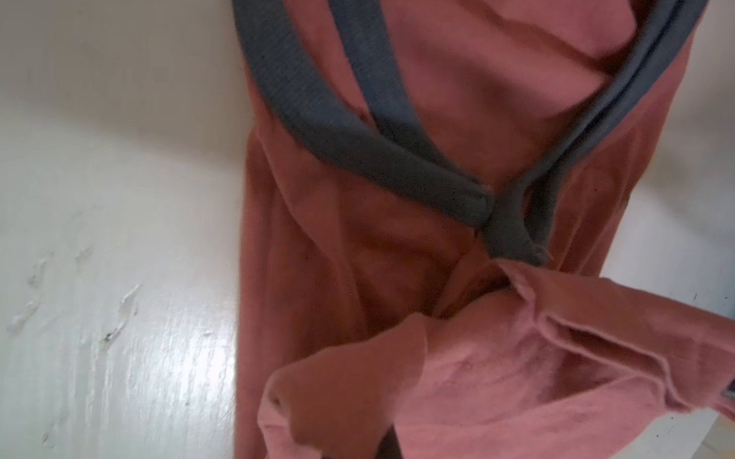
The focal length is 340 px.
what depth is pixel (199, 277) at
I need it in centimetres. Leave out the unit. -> 12.4
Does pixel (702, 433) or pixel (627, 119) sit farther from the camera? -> pixel (702, 433)
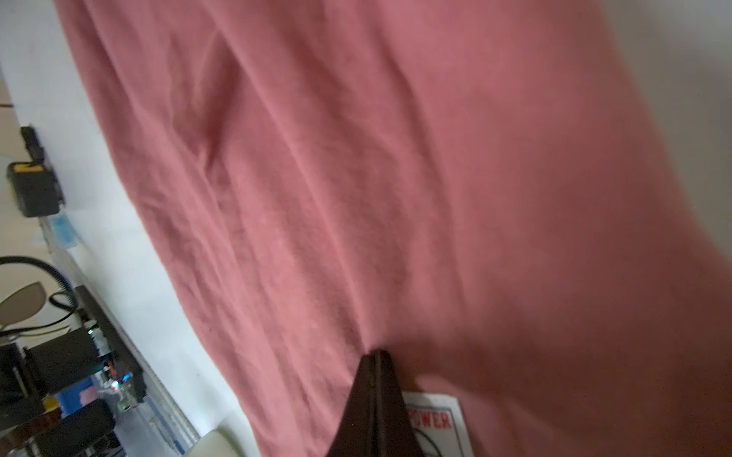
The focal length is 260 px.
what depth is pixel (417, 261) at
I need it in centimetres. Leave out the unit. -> 7.5
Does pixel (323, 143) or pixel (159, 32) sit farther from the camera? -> pixel (159, 32)
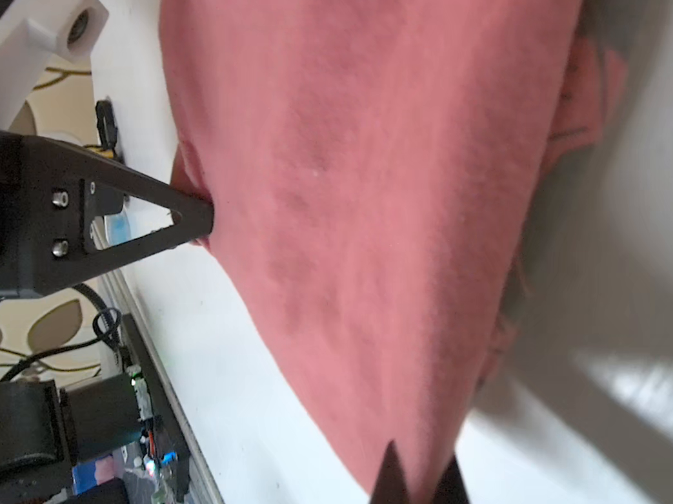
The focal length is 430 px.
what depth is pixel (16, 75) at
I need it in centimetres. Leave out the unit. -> 23.3
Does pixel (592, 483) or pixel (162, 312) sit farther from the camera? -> pixel (162, 312)
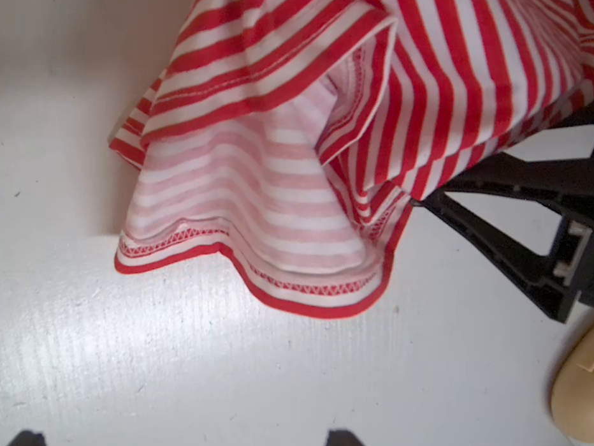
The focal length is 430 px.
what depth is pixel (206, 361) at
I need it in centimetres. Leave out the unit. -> 21.7
